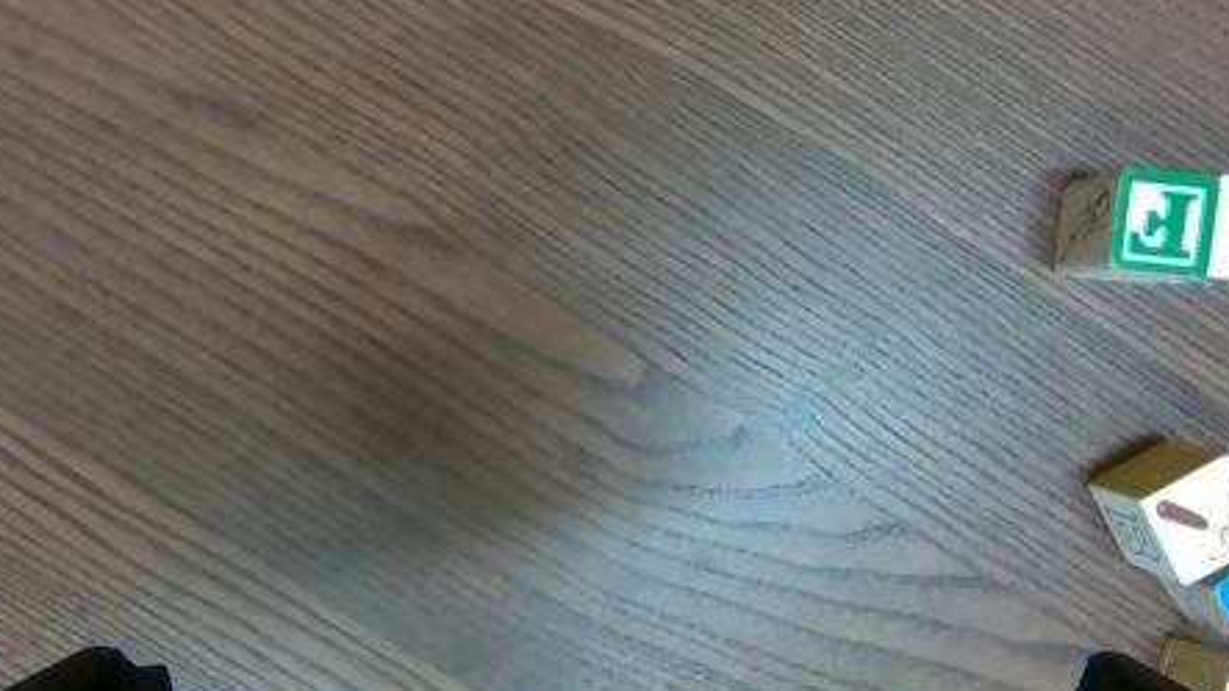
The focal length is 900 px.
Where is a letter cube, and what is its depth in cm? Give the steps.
Pixel: (1174, 498)
Edges: (1146, 450), (1212, 572)
Apparent size = √((1212 - 1146)² + (572 - 450)²) = 139 px
True size ≈ 4.1 cm
Depth = focal length × true size / apparent size = 900 × 4.1 / 139 = 26.5 cm
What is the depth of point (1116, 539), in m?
0.30
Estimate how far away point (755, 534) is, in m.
0.30
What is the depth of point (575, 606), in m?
0.30
